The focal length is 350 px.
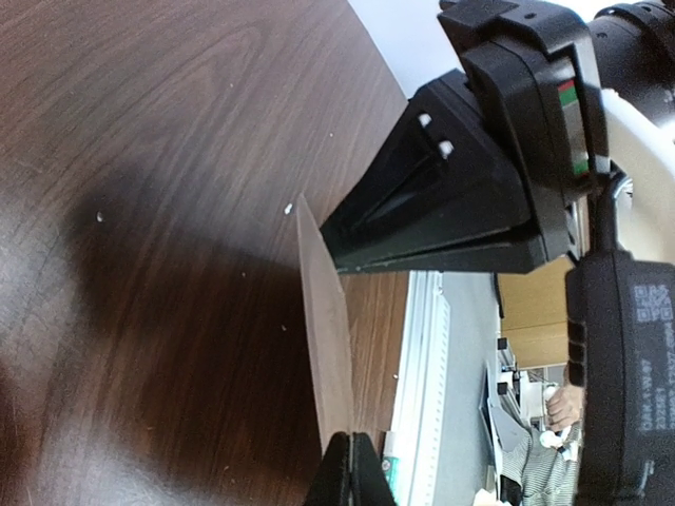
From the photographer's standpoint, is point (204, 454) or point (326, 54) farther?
point (326, 54)

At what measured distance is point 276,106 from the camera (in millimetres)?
232

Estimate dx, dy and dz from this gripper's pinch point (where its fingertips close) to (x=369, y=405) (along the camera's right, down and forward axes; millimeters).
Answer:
(17, 61, 176)

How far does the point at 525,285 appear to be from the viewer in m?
2.590

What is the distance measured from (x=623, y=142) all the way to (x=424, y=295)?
0.349 metres

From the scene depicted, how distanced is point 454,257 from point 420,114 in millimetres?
51

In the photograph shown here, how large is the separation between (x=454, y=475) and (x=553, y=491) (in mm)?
603

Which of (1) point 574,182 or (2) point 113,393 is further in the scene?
(2) point 113,393

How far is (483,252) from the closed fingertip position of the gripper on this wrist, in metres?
0.071

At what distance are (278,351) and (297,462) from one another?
70 mm

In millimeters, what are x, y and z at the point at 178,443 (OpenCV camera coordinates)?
(-74, 79, 131)

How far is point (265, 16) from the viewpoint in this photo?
236 millimetres

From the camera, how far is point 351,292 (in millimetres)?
275

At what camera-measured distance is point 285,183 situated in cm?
22.9

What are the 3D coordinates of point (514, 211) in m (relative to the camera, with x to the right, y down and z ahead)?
(0.044, -0.014, 0.087)

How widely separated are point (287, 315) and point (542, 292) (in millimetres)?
2777

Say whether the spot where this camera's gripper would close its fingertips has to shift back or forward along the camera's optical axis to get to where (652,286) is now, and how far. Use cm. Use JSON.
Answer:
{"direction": "back", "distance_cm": 4.4}

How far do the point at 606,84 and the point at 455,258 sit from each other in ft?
0.246

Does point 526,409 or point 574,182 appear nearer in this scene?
point 574,182

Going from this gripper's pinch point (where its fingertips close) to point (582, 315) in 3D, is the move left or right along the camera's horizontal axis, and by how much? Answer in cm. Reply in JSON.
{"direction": "right", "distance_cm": 4.6}

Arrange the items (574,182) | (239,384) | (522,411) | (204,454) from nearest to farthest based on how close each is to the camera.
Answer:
(574,182) < (204,454) < (239,384) < (522,411)

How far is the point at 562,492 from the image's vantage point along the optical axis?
692mm

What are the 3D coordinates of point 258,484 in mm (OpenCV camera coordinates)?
(-47, 118, 161)

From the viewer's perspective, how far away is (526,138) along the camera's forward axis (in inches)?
2.77

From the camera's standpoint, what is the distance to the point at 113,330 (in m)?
0.118

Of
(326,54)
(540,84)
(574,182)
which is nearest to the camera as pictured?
(540,84)

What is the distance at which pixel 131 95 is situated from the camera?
5.35 inches
